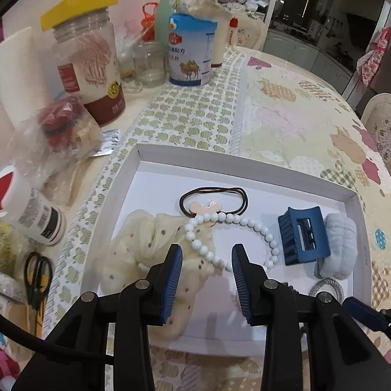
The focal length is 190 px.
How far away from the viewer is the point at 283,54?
206.4 cm

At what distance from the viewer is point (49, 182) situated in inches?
8.14

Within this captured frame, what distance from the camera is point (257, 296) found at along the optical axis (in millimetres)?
70

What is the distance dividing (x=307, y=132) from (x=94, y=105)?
1.324ft

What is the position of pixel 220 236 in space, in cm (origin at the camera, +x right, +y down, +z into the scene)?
(2.7, 4.5, 19.9)

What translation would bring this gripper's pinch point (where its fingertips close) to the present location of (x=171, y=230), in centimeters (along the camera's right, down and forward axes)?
(-3.0, -0.9, 3.5)

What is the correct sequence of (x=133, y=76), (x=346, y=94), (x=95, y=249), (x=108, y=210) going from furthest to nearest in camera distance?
(x=346, y=94), (x=133, y=76), (x=108, y=210), (x=95, y=249)

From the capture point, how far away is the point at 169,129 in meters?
0.28

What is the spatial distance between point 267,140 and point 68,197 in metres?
0.32

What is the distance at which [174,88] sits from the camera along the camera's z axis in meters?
0.36

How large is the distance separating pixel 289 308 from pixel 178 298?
0.353 ft

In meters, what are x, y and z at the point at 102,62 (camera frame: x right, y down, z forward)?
(-0.146, -0.204, 0.203)

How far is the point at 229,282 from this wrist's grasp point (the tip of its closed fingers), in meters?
0.07

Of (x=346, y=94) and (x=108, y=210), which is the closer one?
(x=108, y=210)

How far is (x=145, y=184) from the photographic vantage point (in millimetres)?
230

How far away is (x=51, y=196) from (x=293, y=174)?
0.34 m

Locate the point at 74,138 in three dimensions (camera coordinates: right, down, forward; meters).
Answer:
(-0.168, -0.079, 0.208)

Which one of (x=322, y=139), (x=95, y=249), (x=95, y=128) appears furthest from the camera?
(x=322, y=139)

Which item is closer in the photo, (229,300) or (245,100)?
(229,300)

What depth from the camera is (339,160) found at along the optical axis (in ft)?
0.93

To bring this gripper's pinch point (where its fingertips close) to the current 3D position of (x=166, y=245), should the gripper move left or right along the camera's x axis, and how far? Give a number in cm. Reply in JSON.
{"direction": "left", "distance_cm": 3.4}

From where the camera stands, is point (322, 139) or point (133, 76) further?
point (133, 76)

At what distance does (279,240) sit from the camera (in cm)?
19.9

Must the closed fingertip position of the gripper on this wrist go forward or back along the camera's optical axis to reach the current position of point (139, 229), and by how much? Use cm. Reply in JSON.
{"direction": "forward", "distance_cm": 3.7}

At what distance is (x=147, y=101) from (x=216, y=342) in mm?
403

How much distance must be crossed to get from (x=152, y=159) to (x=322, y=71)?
3.06 m

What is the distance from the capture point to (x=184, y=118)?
301mm
